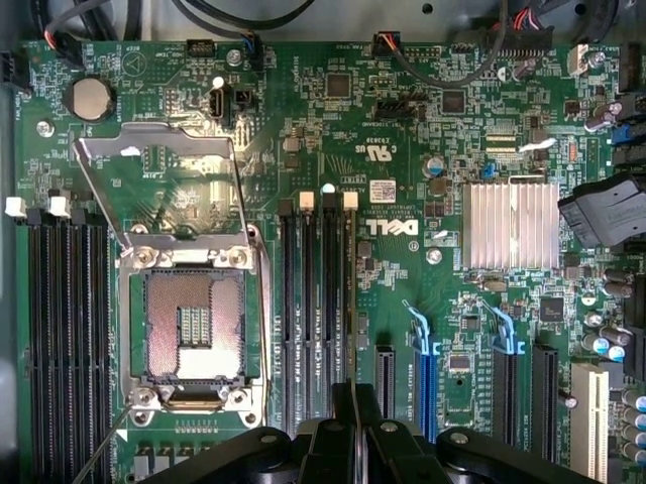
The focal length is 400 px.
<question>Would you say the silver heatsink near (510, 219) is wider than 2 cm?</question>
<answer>yep</answer>
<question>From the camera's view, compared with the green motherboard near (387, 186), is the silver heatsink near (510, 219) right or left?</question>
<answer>right</answer>
